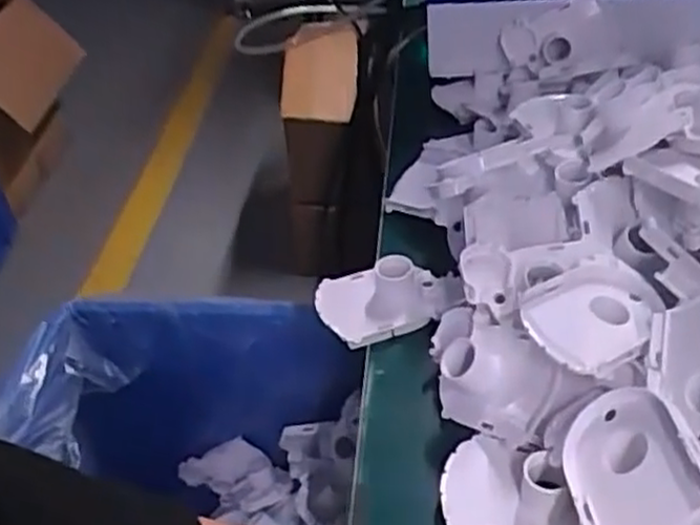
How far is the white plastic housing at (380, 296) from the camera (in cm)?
55.2
